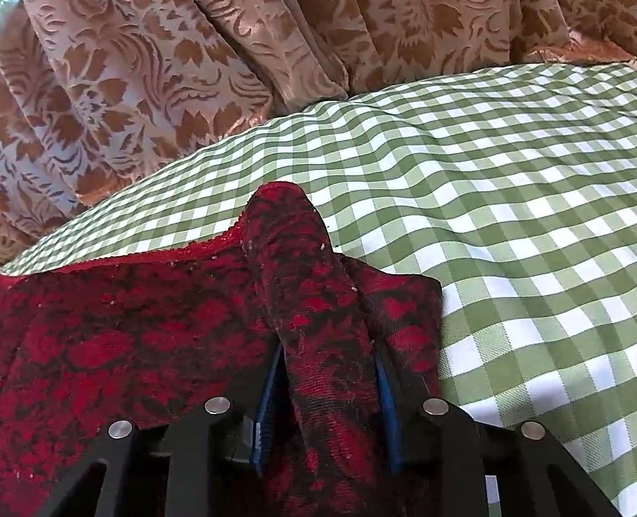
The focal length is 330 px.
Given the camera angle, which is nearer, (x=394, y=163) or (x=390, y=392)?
(x=390, y=392)

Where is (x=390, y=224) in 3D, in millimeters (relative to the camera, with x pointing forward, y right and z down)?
(197, 43, -21)

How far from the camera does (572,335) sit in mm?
104

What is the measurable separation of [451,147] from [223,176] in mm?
215

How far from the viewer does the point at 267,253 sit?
0.432 ft

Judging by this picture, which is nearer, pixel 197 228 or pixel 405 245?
pixel 405 245

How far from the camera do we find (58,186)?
1.388 feet

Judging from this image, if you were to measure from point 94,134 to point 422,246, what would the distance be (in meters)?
0.495

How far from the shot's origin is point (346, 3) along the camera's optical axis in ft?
0.880

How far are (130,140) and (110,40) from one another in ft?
0.540

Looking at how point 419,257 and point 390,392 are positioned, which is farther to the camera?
point 419,257

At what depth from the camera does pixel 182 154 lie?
444 mm

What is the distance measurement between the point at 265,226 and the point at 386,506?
11.5 cm

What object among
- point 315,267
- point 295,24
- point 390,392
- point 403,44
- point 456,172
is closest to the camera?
point 390,392

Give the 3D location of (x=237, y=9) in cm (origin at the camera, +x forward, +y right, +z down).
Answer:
(28.6, -9.4, -28.3)

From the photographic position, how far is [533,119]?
0.231 meters

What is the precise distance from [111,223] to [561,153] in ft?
1.517

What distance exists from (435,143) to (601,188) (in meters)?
0.136

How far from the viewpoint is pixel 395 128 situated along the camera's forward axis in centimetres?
26.5

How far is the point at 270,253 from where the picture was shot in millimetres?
131

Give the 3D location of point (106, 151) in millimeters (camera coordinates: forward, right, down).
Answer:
(424, -338, -172)

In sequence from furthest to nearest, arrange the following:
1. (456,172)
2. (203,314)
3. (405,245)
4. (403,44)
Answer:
(403,44) → (456,172) → (405,245) → (203,314)

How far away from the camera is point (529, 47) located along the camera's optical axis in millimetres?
324
